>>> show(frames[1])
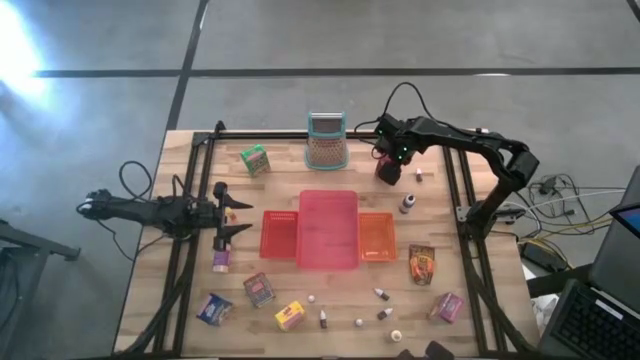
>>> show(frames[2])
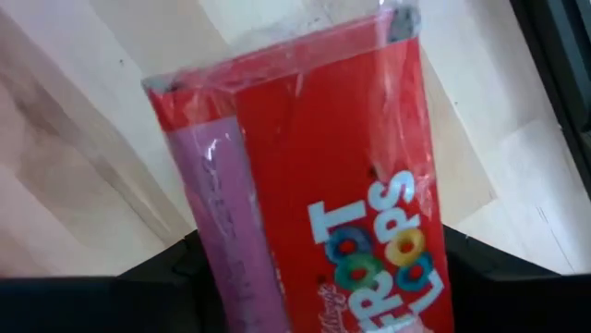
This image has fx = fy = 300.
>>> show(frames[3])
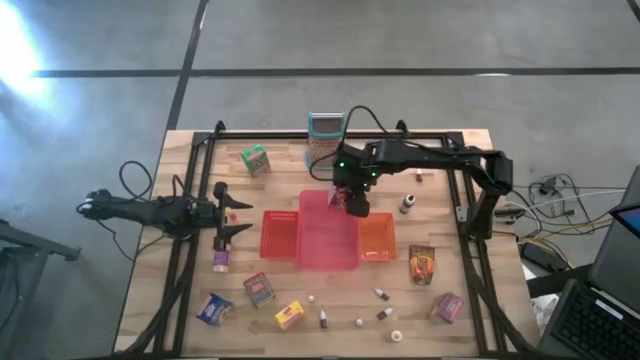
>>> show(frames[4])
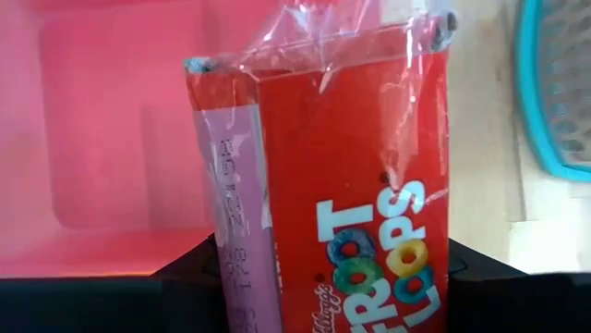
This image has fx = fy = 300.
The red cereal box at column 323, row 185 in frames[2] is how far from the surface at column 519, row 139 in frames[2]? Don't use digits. Eighteen centimetres
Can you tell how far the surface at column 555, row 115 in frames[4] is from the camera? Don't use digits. Nineteen centimetres
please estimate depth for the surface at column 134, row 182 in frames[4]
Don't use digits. Twenty-three centimetres
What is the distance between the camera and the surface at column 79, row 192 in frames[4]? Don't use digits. Twenty-three centimetres
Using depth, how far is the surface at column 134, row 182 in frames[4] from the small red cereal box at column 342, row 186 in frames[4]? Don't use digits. Twenty-two centimetres
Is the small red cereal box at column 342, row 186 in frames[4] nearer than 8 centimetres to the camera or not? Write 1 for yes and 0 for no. 1
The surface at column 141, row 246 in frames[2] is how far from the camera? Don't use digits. Seventeen centimetres
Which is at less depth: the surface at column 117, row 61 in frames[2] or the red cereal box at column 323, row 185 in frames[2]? The red cereal box at column 323, row 185 in frames[2]
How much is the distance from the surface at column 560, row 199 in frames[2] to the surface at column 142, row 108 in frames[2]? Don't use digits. Twenty-six centimetres
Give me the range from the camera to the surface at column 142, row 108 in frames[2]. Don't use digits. Sixteen centimetres
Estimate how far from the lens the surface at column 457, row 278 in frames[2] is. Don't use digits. Six centimetres
